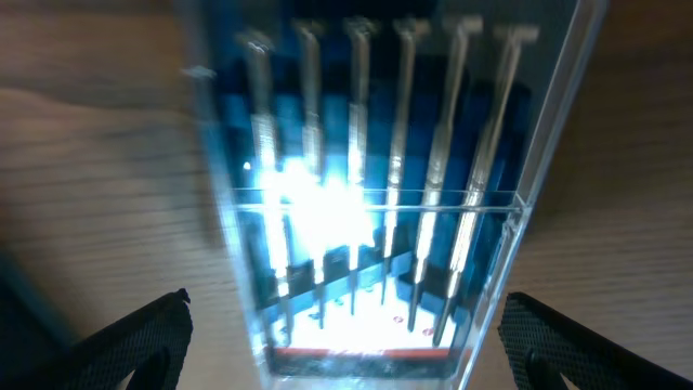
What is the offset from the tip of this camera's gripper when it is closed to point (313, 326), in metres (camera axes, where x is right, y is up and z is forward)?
(-0.010, -0.012, 0.030)

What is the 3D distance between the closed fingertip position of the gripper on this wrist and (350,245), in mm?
22

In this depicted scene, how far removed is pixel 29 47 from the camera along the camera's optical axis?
0.243 ft

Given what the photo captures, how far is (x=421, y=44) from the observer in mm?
74

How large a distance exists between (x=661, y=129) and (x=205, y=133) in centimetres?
11.0

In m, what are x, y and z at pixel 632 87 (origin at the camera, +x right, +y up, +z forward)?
(0.066, 0.024, 0.079)

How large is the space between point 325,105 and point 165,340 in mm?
68

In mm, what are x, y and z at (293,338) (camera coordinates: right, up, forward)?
(-18, -53, 128)

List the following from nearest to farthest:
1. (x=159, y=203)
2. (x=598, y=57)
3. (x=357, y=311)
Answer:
(x=598, y=57), (x=159, y=203), (x=357, y=311)

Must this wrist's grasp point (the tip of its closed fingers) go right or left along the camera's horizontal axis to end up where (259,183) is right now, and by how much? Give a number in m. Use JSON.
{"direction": "left", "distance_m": 0.022}

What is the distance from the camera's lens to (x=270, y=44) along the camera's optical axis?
7.4cm

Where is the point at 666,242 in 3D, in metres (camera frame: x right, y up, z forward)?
(0.096, -0.014, 0.104)

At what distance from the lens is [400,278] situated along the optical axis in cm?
11.1

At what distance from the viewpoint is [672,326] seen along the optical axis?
4.93 inches

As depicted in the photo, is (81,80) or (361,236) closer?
(81,80)

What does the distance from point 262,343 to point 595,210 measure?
0.117m

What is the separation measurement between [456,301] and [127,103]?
110 mm

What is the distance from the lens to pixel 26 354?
0.116 metres

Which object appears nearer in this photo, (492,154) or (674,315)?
(492,154)

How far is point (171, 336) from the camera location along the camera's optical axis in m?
0.086

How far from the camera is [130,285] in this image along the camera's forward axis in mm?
115

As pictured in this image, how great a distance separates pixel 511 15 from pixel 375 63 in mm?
29

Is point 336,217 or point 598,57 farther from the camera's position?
point 336,217

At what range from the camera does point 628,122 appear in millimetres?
83

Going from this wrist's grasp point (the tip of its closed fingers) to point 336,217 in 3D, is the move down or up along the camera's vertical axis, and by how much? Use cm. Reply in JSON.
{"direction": "up", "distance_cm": 2.8}

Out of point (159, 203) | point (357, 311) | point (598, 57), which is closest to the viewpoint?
point (598, 57)

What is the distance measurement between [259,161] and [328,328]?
6.9cm
